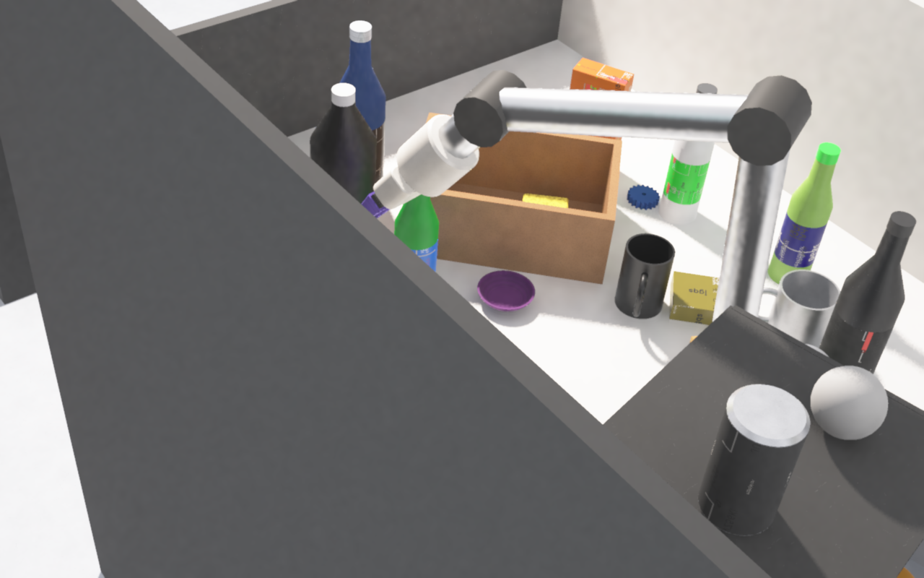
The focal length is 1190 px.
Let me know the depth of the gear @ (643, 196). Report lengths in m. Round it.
1.9 meters.
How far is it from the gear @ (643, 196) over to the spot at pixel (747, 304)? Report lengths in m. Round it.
0.7 meters.
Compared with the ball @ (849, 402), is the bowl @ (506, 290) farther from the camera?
Yes.
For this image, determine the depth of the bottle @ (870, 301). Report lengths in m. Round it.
1.5 meters.
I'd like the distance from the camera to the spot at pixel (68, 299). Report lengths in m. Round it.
1.7 meters.
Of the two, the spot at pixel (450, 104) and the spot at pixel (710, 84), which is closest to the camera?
The spot at pixel (710, 84).
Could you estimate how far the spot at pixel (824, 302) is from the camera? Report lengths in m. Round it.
1.7 meters.
